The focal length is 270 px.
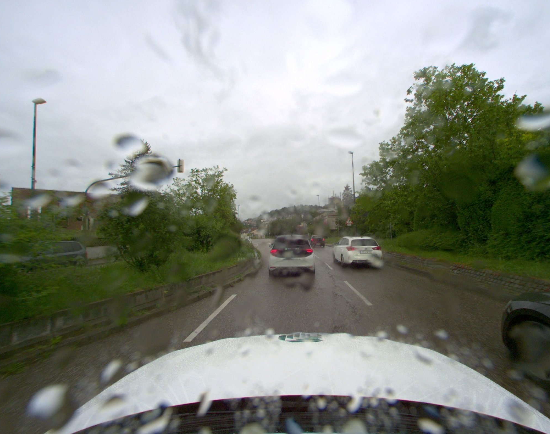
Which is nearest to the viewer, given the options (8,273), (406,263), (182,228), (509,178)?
(8,273)

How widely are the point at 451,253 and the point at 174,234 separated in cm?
1111

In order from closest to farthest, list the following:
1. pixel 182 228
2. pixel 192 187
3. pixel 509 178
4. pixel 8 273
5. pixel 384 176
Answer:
pixel 8 273 < pixel 182 228 < pixel 509 178 < pixel 384 176 < pixel 192 187

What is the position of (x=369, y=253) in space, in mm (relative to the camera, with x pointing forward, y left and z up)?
(11062, -4057, -1546)

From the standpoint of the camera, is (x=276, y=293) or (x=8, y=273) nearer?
(x=8, y=273)

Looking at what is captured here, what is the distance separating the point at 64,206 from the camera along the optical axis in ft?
17.9

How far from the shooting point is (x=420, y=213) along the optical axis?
644 inches

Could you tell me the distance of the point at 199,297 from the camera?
639 cm

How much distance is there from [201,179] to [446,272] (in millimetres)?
50963

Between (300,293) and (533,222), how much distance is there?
751cm

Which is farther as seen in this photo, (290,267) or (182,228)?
(290,267)

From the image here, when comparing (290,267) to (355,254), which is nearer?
(290,267)

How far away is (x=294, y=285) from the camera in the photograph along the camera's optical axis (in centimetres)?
809

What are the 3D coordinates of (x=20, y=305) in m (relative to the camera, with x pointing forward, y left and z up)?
(3.89, 3.47, -1.22)

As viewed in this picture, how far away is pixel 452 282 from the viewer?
7.70m

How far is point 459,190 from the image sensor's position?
10.7 metres

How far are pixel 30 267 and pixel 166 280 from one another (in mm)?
2690

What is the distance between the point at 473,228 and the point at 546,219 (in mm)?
3109

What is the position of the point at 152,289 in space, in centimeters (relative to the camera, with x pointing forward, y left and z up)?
(567, 252, -149)

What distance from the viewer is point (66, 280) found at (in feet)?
16.6

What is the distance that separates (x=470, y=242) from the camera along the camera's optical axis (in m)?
10.4

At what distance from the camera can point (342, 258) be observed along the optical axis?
40.2 ft

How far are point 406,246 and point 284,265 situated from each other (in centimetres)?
1076
